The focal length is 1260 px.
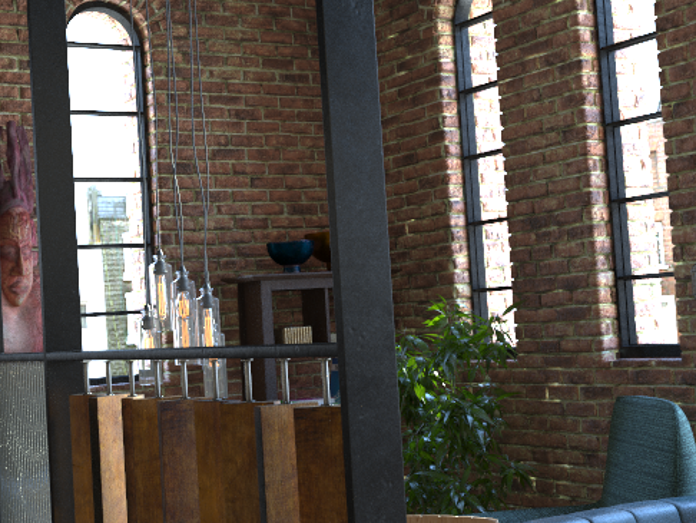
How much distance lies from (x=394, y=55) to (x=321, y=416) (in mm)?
5226

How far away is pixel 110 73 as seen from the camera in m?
5.87

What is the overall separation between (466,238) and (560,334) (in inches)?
33.2

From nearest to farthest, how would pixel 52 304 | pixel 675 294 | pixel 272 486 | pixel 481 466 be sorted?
1. pixel 272 486
2. pixel 52 304
3. pixel 675 294
4. pixel 481 466

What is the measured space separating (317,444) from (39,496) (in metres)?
0.81

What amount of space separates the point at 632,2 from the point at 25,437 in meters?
3.82

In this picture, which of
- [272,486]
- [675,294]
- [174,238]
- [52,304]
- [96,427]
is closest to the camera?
[272,486]

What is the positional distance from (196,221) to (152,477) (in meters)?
4.59

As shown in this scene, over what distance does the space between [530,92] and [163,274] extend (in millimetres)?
2002

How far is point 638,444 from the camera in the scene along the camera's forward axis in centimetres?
449

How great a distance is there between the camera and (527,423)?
214 inches

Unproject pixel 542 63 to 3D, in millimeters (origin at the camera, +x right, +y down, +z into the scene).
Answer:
(805, -824, 5286)

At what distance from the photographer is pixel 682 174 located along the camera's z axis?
15.4 feet

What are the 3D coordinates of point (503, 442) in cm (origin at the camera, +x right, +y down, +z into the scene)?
(68, 79, 557)

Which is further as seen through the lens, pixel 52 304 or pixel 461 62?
pixel 461 62

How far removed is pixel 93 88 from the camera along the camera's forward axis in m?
5.82

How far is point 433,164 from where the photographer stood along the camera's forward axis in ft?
19.5

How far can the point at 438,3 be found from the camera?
19.3ft

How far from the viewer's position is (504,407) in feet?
17.2

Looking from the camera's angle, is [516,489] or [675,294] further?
[516,489]

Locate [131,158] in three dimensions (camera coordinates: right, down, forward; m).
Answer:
(-1.02, -0.48, 5.89)

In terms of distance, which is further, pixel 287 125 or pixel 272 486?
pixel 287 125

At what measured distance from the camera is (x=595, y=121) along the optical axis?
16.8 ft
